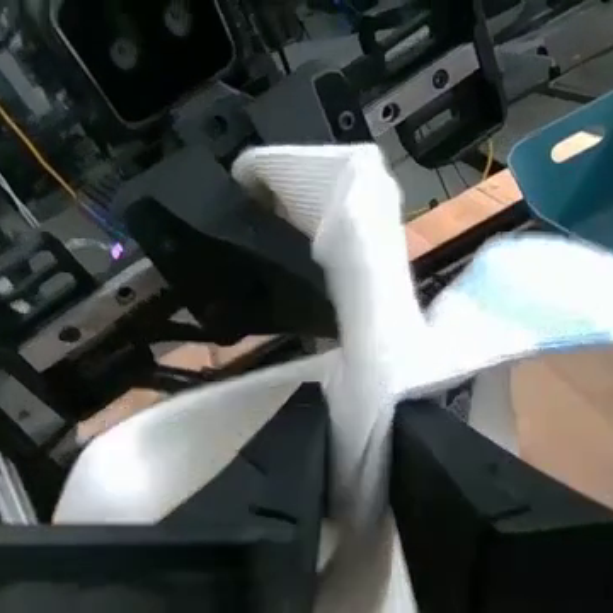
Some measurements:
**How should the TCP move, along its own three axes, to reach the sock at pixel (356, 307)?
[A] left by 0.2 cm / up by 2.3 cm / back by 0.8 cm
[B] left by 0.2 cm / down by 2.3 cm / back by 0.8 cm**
A

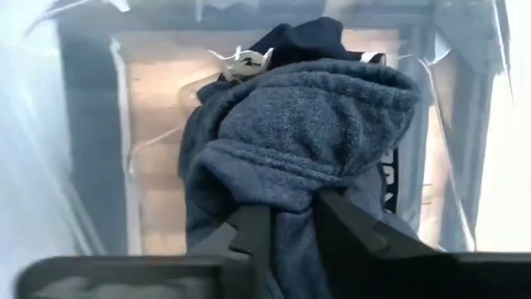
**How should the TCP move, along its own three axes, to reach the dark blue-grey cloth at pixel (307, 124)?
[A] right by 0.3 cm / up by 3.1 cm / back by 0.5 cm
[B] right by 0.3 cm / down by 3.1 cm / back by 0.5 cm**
A

